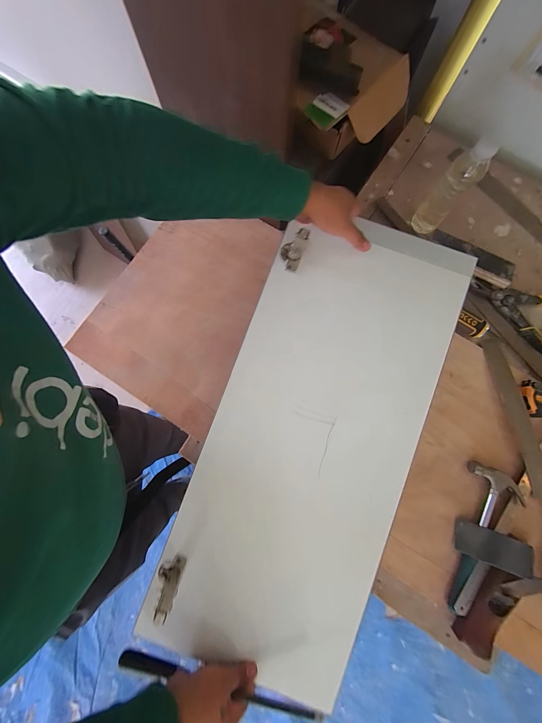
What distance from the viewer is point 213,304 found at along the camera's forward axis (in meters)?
0.559

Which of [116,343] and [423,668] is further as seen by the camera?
[423,668]

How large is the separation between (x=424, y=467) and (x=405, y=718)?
1.387 metres

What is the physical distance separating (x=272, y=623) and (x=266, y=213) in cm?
59.6

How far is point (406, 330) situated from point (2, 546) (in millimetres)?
526

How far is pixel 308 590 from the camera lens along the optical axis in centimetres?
40.5

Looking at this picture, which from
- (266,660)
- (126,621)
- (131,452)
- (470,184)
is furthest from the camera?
(126,621)

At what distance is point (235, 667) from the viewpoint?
1.261 ft

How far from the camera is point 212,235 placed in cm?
57.4

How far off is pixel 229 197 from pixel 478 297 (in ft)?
1.713

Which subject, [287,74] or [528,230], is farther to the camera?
[528,230]

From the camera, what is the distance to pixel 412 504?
48.4cm

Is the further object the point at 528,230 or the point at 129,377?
the point at 528,230

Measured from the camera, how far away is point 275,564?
0.417 m

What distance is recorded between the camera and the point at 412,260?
1.450ft

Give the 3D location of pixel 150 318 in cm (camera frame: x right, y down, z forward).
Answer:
(-25.4, -9.1, 55.9)

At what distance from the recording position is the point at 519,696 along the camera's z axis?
108.7 centimetres

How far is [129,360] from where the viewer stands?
0.536 meters

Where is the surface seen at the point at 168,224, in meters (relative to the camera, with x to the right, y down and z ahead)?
(-0.229, -0.305, 0.588)

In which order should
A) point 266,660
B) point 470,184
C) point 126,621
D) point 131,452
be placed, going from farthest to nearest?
point 126,621, point 131,452, point 470,184, point 266,660

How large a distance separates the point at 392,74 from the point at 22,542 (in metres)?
0.829

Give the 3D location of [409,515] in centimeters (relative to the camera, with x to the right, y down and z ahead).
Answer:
(25.2, 28.0, 48.1)

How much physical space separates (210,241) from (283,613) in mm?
682
